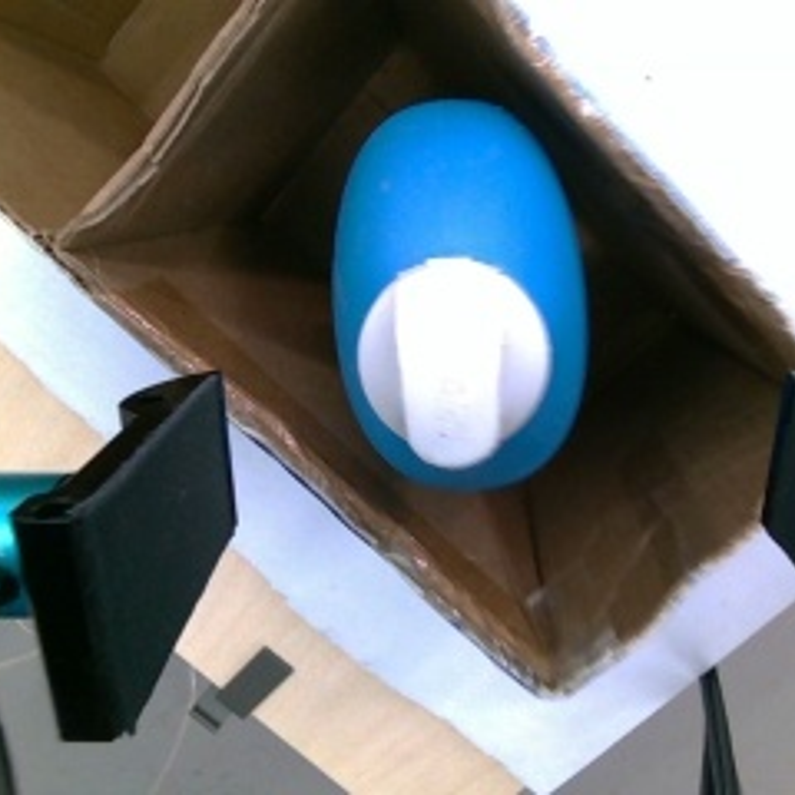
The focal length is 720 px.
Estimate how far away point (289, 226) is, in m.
0.301
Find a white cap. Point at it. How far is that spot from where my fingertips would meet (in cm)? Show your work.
Where the fingertips would meet: pixel (498, 445), depth ≈ 11.4 cm
White cap: pixel (455, 336), depth ≈ 11.7 cm
Forward = object depth − fingertip depth = 11.7 − 11.4 = 0.3 cm
Right of the fingertips ≈ -0.7 cm
Down from the fingertips ≈ -1.7 cm
Total distance = √(forward² + right² + down²) = √(0.3² + (-0.7)² + (-1.7)²) = 1.9 cm
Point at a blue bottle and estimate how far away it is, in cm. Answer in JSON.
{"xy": [458, 266], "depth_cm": 12.3}
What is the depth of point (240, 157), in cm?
20.1
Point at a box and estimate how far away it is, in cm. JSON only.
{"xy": [94, 150], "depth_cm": 21.0}
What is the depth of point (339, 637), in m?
0.354
